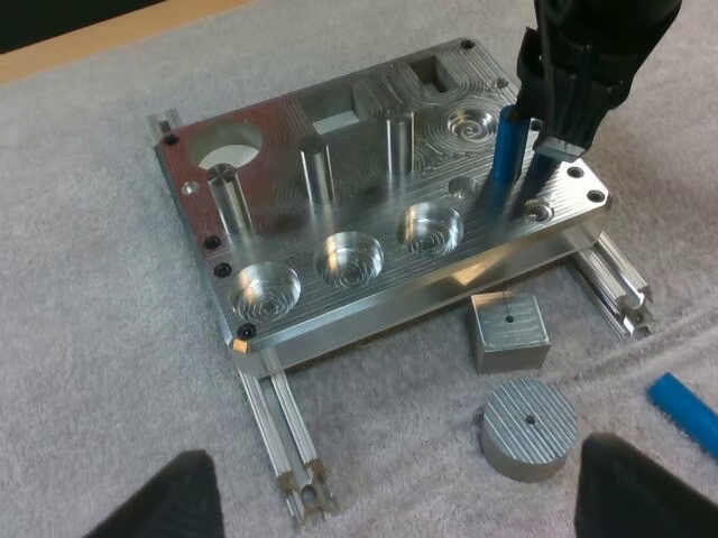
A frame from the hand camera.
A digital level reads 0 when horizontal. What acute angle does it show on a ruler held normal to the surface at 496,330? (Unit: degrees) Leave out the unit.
88
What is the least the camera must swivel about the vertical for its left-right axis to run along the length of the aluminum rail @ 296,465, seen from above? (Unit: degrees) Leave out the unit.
67
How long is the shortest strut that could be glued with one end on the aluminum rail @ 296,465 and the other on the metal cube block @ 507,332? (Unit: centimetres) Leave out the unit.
10.5
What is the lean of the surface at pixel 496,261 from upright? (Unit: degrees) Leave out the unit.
5
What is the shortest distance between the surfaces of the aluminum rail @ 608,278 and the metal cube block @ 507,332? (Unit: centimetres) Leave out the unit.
4.5
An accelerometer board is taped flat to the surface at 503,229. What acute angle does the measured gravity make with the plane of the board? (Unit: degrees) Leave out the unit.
89
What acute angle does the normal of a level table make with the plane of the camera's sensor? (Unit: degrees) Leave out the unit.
55
